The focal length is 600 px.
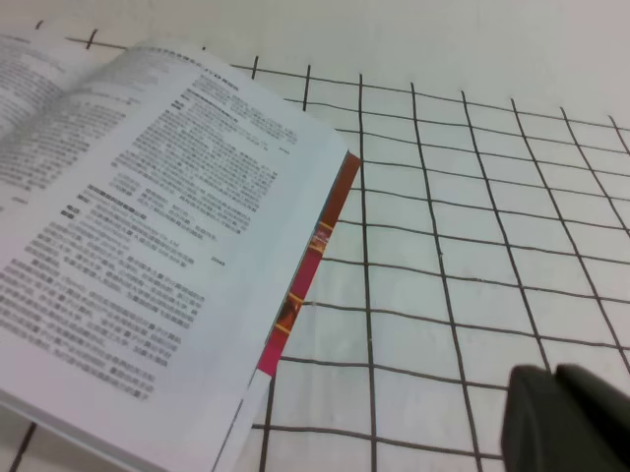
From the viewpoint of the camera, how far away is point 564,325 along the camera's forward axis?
13.72 inches

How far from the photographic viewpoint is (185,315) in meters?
0.279

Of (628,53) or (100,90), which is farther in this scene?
(628,53)

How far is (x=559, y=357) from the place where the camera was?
0.328 m

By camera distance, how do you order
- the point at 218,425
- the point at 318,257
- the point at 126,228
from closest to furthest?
the point at 218,425 < the point at 126,228 < the point at 318,257

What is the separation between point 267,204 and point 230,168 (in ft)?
0.099

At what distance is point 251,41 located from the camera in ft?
1.785

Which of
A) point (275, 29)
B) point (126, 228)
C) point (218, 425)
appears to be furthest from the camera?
point (275, 29)

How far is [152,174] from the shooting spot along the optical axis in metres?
0.320

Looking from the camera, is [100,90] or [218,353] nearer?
[218,353]

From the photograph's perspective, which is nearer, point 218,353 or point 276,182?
point 218,353

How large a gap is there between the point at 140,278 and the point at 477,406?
0.565 feet

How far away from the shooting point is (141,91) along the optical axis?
36.1cm

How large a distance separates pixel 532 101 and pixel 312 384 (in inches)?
15.91

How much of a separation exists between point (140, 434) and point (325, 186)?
212 mm

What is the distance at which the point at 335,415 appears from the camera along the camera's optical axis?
274 millimetres

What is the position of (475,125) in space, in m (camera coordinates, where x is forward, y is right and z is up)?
(0.520, 0.148, 0.111)

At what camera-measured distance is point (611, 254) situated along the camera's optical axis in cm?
41.2

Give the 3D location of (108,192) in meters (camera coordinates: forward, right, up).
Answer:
(0.299, -0.097, 0.030)

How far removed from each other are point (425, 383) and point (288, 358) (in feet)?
0.226

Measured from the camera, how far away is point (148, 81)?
14.58 inches

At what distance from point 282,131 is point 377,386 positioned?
19.3 centimetres

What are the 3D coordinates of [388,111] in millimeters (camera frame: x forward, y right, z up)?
(515, 72, 122)
